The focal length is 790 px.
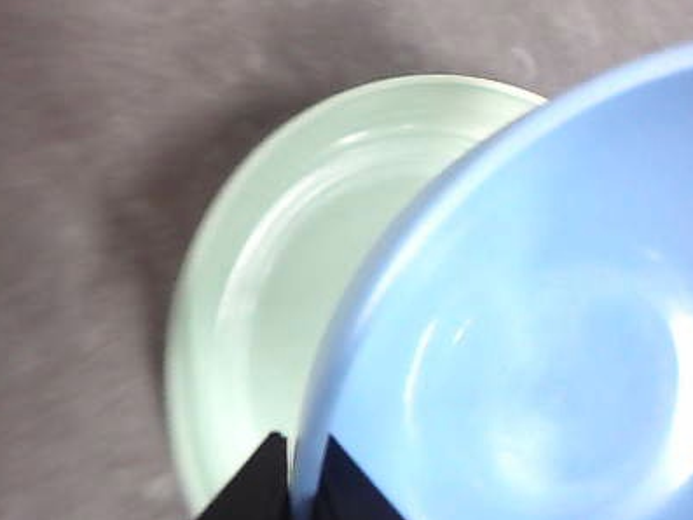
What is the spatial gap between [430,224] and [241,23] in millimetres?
210

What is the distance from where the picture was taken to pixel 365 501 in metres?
0.098

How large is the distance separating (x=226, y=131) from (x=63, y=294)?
0.080 m

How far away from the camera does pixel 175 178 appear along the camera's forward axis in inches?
10.60

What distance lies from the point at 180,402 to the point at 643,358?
13.0cm

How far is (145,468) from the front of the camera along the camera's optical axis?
9.72 inches

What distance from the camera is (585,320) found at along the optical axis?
160 millimetres

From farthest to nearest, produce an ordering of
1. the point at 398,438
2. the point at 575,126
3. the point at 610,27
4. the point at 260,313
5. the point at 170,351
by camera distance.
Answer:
the point at 610,27
the point at 260,313
the point at 170,351
the point at 398,438
the point at 575,126

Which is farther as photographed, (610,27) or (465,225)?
(610,27)

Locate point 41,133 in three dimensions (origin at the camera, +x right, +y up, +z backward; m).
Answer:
(-0.100, 0.042, -0.257)

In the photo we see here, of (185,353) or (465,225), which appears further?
(185,353)

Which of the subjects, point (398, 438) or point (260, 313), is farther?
point (260, 313)

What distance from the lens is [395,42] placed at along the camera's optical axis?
310 millimetres

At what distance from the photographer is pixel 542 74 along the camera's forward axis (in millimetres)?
330

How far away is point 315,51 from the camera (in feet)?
0.976

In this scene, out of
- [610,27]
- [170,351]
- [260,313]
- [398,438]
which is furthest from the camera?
[610,27]

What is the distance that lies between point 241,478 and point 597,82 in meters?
0.072

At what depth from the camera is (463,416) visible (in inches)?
6.17

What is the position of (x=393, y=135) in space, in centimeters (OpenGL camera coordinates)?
(1.7, 4.5, -28.5)

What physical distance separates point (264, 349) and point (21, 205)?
0.299 feet

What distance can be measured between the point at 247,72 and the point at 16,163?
8.7cm

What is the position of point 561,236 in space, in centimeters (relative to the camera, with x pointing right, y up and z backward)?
(4.0, 0.4, -15.0)

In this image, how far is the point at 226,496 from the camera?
99mm
